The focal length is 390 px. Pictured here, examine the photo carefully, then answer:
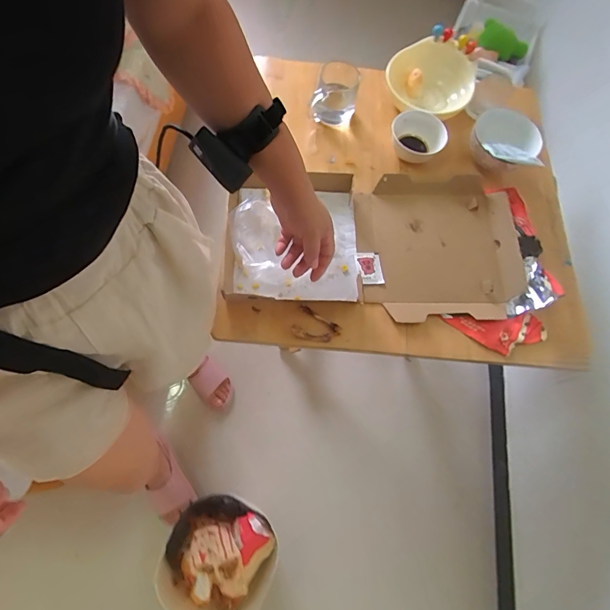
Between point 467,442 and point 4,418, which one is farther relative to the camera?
point 467,442

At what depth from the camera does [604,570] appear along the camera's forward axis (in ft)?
3.064

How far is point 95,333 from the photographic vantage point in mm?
363

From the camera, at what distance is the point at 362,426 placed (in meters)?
1.210

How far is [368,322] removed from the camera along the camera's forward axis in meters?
0.705

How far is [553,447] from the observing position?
1.046m

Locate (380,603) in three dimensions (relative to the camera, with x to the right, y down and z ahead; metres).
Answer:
(0.212, 0.836, 1.141)

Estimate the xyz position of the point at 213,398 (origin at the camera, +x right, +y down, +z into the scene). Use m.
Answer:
(-0.269, 0.274, 1.167)

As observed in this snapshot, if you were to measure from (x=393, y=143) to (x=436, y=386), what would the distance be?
758 mm

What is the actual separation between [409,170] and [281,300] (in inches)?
15.53

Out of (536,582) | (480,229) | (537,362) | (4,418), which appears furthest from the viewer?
(536,582)

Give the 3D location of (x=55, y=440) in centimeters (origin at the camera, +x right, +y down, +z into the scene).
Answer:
(-30.5, 16.4, 48.1)

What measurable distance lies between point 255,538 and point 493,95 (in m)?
1.112

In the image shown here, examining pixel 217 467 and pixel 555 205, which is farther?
pixel 217 467

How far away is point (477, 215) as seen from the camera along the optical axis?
0.785 metres

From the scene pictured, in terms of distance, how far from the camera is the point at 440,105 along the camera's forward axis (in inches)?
34.48

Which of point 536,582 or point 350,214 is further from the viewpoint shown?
point 536,582

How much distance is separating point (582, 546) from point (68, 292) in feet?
4.005

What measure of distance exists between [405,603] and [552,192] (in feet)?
3.738

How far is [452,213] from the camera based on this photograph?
783 millimetres

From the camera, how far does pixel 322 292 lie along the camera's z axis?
2.335 feet

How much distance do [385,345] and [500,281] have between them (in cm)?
25.2

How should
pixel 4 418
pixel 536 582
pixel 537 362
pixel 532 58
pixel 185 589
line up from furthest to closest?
pixel 532 58 → pixel 536 582 → pixel 185 589 → pixel 537 362 → pixel 4 418
